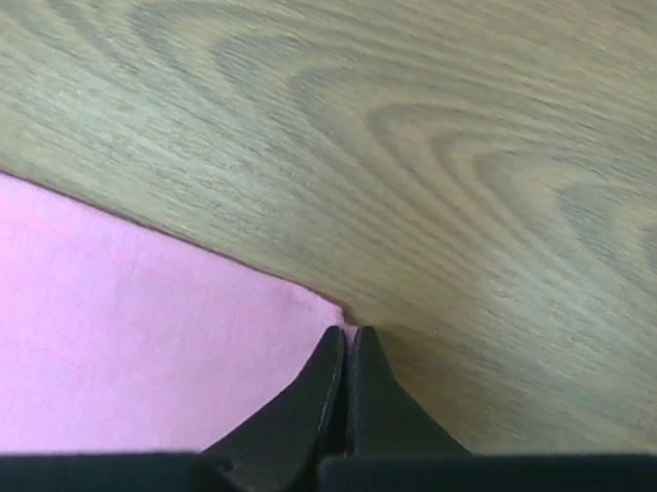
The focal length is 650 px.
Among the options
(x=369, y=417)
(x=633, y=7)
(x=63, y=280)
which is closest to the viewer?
(x=369, y=417)

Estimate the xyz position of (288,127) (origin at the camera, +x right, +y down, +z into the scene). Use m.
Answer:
(-0.009, -0.028, 0.155)

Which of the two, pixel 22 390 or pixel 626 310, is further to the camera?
pixel 22 390

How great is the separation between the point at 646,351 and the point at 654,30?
7.4 centimetres

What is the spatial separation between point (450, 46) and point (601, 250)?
0.06 m

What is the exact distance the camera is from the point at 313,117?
0.15 m

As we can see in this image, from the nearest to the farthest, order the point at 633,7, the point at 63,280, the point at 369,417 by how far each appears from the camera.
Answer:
the point at 369,417 < the point at 633,7 < the point at 63,280

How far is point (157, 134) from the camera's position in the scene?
6.25 inches

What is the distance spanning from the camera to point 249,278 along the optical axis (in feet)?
0.52

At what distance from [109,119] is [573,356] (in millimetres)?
124

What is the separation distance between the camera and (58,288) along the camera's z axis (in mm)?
164

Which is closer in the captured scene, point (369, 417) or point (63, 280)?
point (369, 417)

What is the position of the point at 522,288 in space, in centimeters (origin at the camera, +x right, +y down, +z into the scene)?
(4.5, 1.0, 14.9)

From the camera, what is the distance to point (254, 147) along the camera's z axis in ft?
0.51

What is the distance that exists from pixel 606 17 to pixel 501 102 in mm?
30

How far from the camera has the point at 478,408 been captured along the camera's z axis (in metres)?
0.15

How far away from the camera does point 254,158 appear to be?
15.6 centimetres

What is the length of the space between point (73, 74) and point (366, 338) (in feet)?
0.31

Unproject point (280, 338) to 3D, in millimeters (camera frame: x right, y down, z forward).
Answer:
(-11, 22, 157)

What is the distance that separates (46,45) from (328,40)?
0.224 feet

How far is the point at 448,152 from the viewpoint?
0.15 m

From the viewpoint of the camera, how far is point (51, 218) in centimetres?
16.3

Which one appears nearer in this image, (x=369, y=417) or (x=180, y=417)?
(x=369, y=417)
